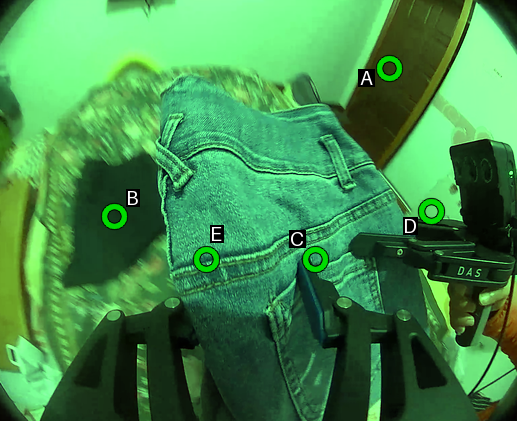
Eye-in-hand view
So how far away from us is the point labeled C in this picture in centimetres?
12.1 centimetres
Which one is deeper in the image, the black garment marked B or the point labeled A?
the point labeled A
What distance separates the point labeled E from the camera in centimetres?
7.7 centimetres
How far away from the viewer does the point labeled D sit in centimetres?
83.7 centimetres
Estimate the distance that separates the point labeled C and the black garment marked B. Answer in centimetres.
35.2 centimetres
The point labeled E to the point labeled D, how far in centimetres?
123.5 centimetres
